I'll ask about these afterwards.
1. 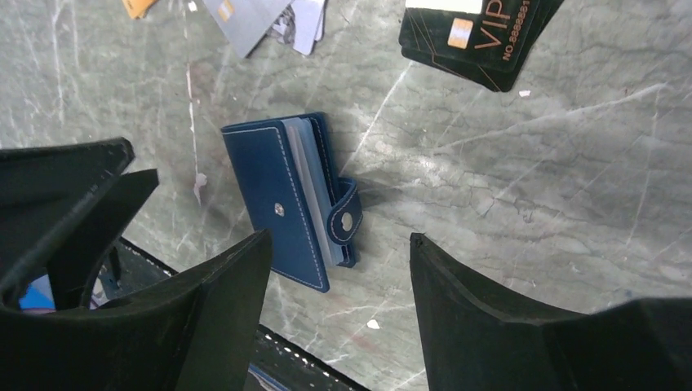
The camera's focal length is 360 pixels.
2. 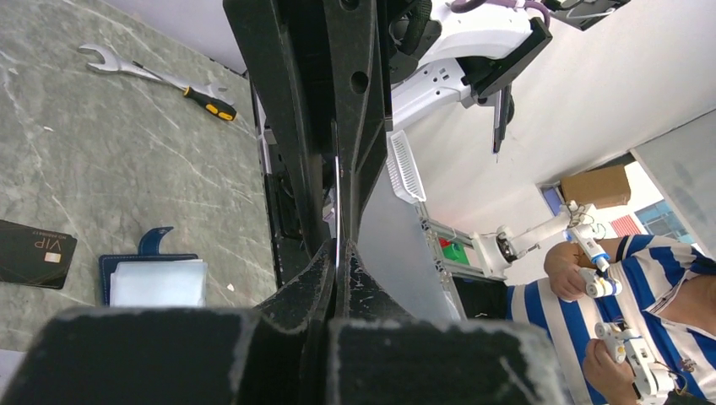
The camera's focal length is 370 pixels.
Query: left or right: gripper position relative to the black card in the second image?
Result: right
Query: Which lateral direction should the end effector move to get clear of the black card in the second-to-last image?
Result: left
